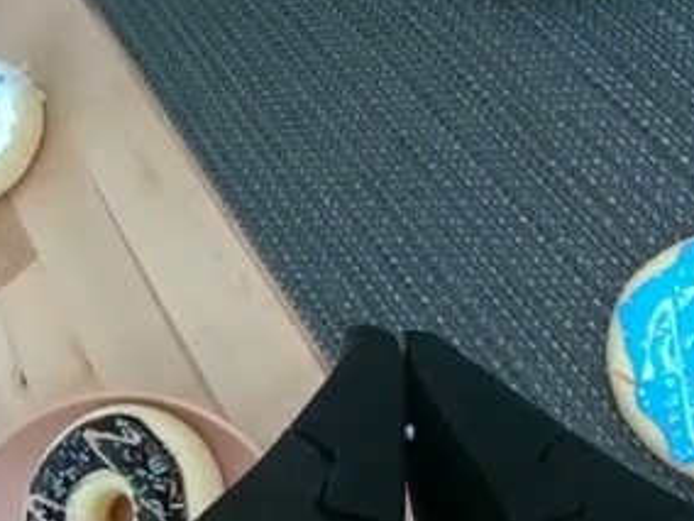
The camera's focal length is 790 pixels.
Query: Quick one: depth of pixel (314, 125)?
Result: Approximately 0.355 metres.
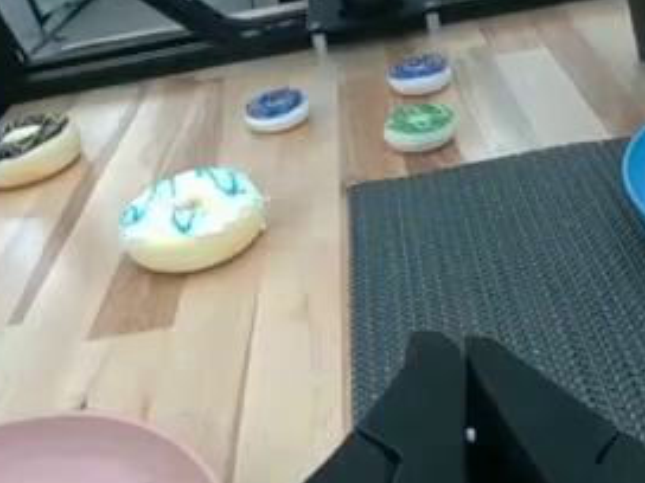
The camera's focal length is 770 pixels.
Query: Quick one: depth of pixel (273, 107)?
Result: Approximately 0.594 metres.
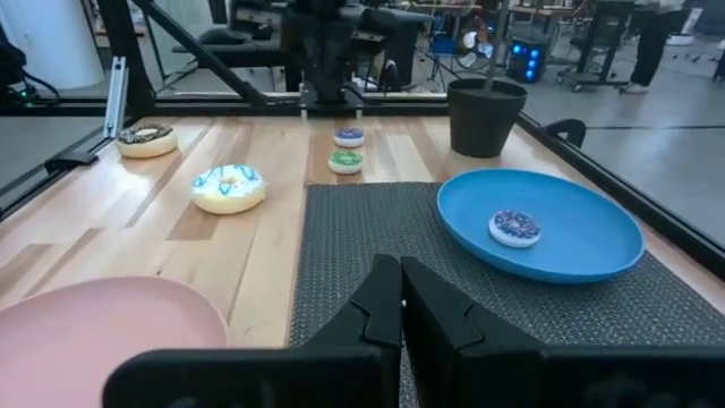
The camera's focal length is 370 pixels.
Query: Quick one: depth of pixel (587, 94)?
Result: Approximately 3.919 metres.
